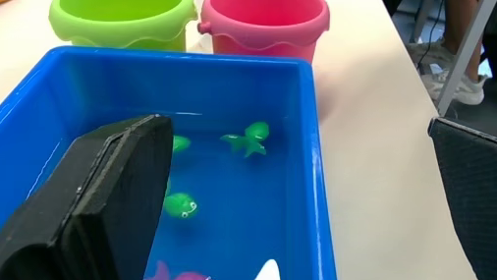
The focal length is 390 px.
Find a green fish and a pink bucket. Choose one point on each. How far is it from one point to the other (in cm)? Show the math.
Green fish: at (257, 132), depth ≈ 30.8 cm
Pink bucket: at (247, 31), depth ≈ 31.3 cm
Gap across the image ≈ 8.2 cm
Depth gap = 31.3 − 30.8 = 0.5 cm
Distance = √(gap across the image² + depth gap²) = √(8.2² + 0.5²) = 8.2 cm
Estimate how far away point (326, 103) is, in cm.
40.2
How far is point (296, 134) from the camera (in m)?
0.269
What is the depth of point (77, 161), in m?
0.066
